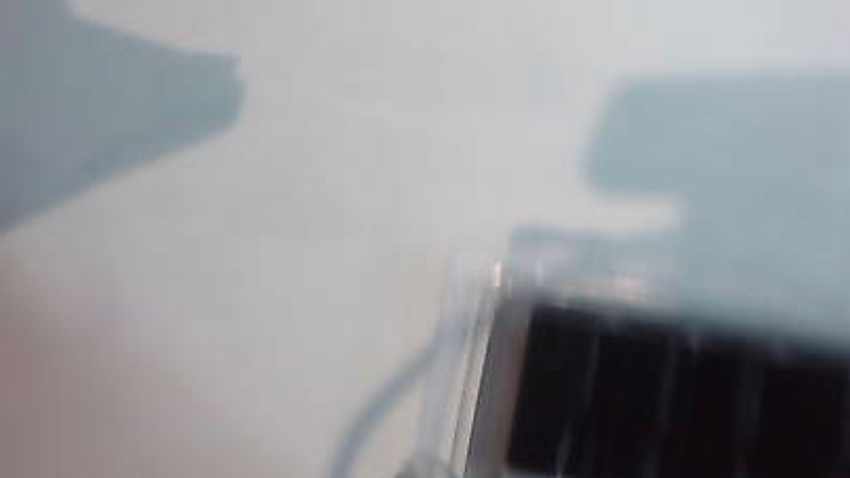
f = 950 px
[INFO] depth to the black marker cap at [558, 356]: 7.1 in
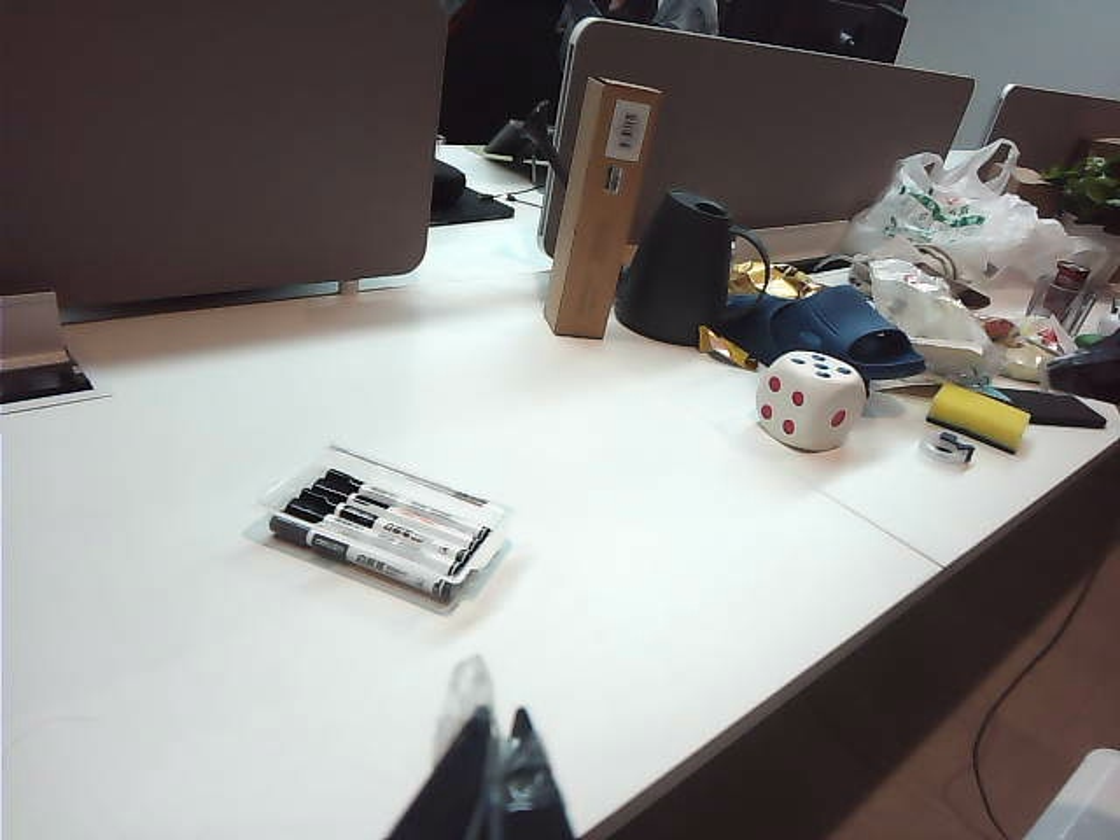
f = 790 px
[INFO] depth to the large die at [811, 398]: 31.7 in
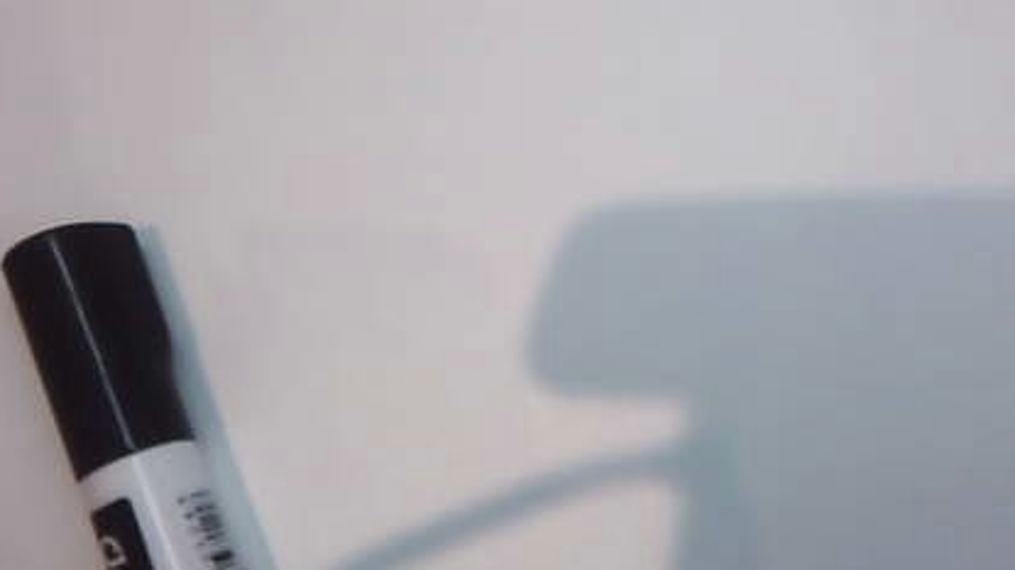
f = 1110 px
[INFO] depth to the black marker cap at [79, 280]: 5.4 in
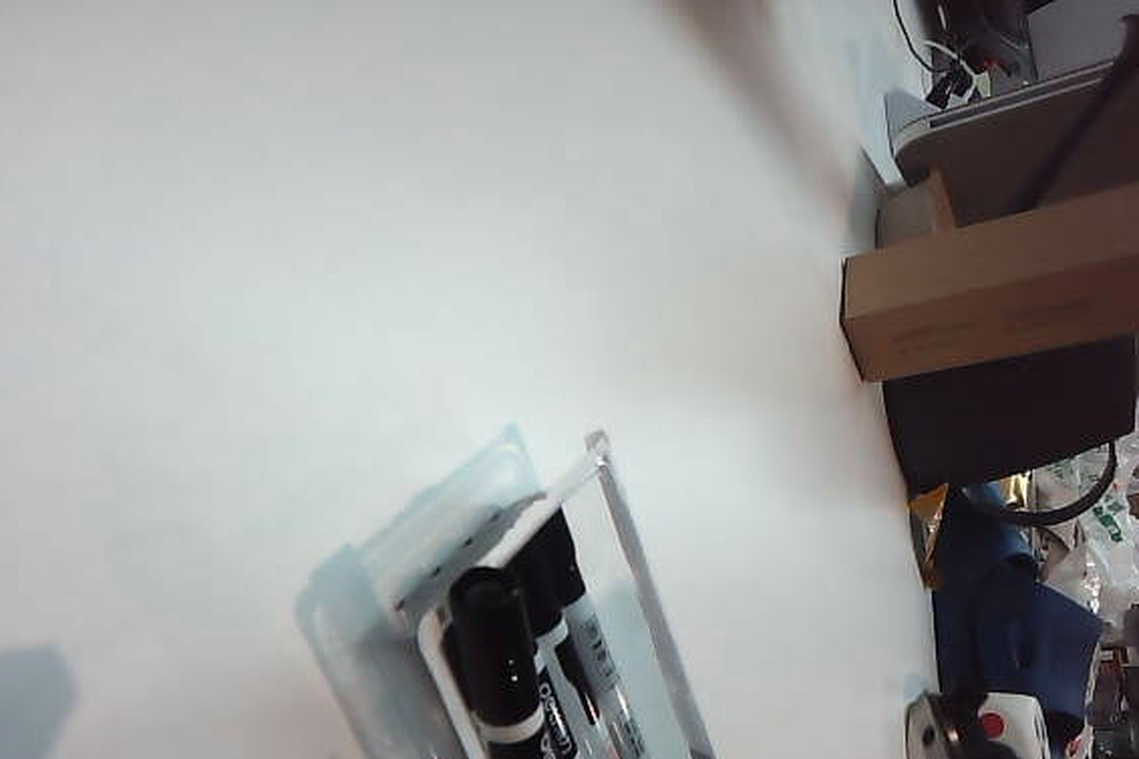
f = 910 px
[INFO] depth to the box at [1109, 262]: 21.5 in
